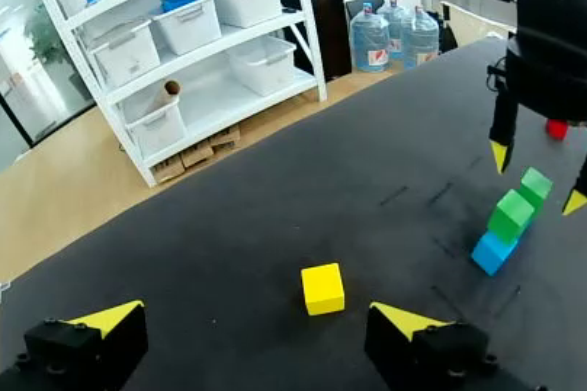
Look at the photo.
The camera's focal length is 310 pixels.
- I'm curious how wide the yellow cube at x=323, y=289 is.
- It's about 3.0 centimetres across.
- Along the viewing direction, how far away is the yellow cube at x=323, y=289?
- Depth: 21.9 centimetres.
